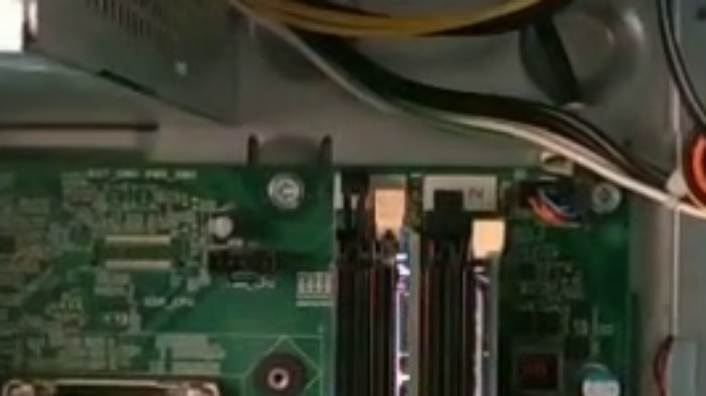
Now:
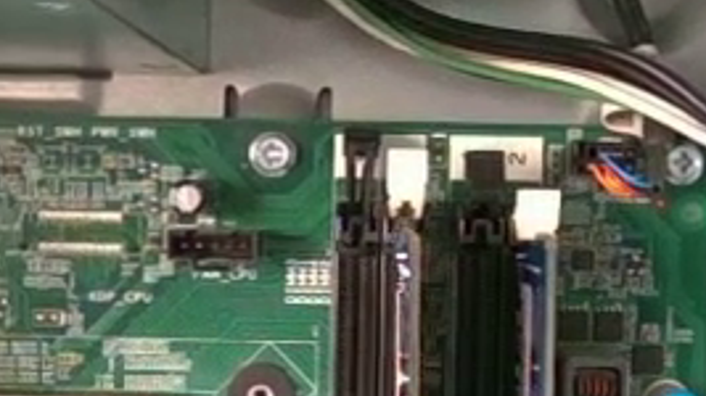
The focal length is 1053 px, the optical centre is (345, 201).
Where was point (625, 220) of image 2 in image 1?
[560, 240]
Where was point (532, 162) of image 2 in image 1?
[488, 196]
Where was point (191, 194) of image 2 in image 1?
[225, 223]
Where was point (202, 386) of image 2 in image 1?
[232, 371]
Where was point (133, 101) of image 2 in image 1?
[177, 149]
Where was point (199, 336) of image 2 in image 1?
[231, 332]
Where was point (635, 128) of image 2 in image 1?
[567, 169]
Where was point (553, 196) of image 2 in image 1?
[500, 226]
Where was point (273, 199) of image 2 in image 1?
[288, 225]
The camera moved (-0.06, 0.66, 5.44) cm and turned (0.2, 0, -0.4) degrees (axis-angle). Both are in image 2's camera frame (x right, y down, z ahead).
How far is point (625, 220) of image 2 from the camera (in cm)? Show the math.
Match in image 1: (560, 240)
Lens distortion: small
Corrected for the turn = (560, 240) rotated by (-0.2, 0, 0.4) degrees = (560, 245)
Parallax in x = 560 - 625 = -65 px
Pixels from centre = 560 - 345 = 215 px
Depth = (focal length * move right - pixels from centre * move ahead) / parallax = (1053 * (-0.06) - 215 * 5.44) / (-65) = (-63.18 - 1169.6) / (-65) = -1232.78 / (-65) = 19.0 cm
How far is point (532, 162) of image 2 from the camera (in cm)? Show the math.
Match in image 1: (488, 196)
Lens distortion: small
Corrected for the turn = (488, 196) rotated by (-0.2, 0, 0.4) degrees = (488, 201)
Parallax in x = 488 - 532 = -44 px
Pixels from centre = 488 - 345 = 143 px
Depth = (focal length * move right - pixels from centre * move ahead) / parallax = (1053 * (-0.06) - 143 * 5.44) / (-44) = (-63.18 - 777.92) / (-44) = -841.1 / (-44) = 19.1 cm
